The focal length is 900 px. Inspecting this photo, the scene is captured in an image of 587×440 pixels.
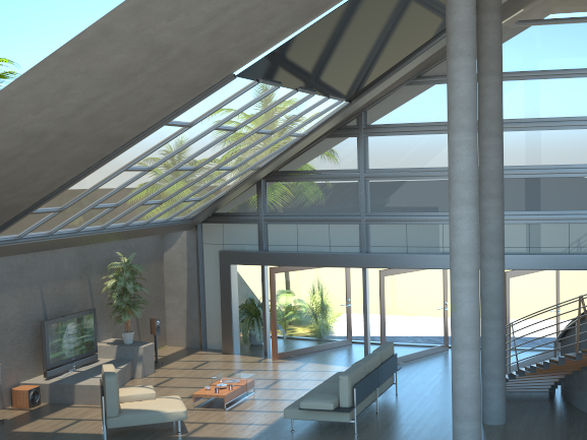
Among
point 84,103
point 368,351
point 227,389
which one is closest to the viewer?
point 84,103

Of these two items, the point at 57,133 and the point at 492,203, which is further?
the point at 492,203

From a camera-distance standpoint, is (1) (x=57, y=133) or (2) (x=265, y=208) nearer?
(1) (x=57, y=133)

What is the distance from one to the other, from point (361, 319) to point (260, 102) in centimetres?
1103

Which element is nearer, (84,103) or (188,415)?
(84,103)

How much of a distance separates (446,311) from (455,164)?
8.66 meters

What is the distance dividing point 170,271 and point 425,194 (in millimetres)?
6535

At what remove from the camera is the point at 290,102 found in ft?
48.5

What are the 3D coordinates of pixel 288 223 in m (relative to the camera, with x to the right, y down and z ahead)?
(-0.10, 0.07, 19.23)

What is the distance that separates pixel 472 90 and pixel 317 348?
32.5 feet

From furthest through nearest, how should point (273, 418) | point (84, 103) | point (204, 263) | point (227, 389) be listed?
point (204, 263)
point (227, 389)
point (273, 418)
point (84, 103)

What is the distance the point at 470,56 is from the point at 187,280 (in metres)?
11.3

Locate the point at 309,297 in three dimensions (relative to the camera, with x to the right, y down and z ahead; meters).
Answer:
(0.36, 1.68, 19.66)

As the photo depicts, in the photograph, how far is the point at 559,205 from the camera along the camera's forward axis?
1688cm

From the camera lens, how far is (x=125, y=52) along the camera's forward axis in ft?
32.2

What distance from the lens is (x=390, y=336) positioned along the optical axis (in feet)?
59.0

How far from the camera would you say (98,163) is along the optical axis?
12955 mm

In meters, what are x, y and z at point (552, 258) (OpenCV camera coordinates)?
(4.90, 0.73, 16.69)

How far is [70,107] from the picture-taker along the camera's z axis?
10.5m

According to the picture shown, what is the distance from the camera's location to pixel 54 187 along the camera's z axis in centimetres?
1309

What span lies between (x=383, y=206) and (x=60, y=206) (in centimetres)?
676

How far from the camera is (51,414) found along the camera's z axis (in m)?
15.5

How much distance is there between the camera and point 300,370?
18.0 metres
